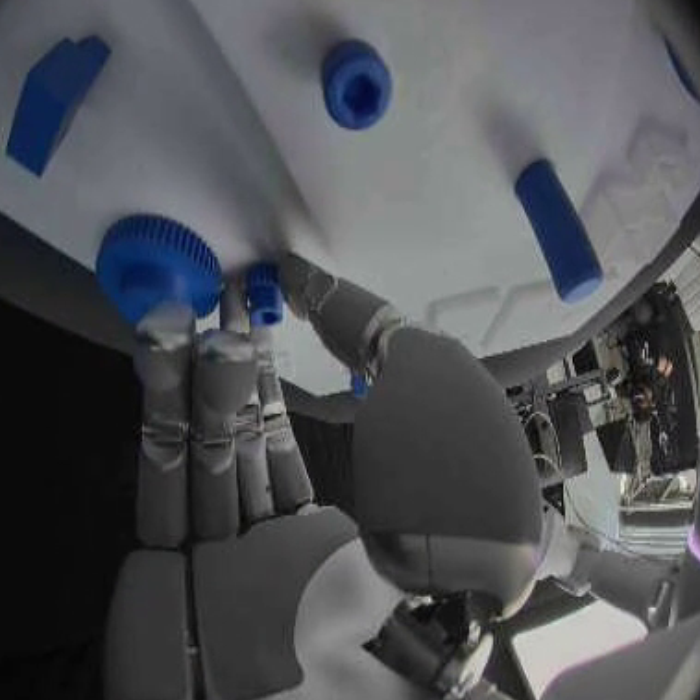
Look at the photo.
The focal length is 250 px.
**Question:** What is the depth value of the blue gear at 161,265? (in m) Reply in plain English.
**Answer:** Somewhere near 0.079 metres.

**Question:** Estimate the distance from the camera to the spot at 457,115. (in m) Reply in plain English.
**Answer:** 0.057 metres, roughly.

**Question:** How far from the camera would you say the spot at 314,370 is? (in m) Reply in plain English.
**Answer:** The camera is 0.264 metres from the spot at 314,370.

**Question:** How far off is the spot at 135,250 from whoever took this picture? (in m) Reply in plain English.
**Answer:** That's 0.071 metres.

**Question:** Determine whether the spot at 229,276 or the spot at 143,222 is closer to the camera. Reply in plain English.
**Answer:** The spot at 143,222 is in front.

**Question:** Find out if the spot at 119,285 is farther than 0.17 metres from the camera
**Answer:** No

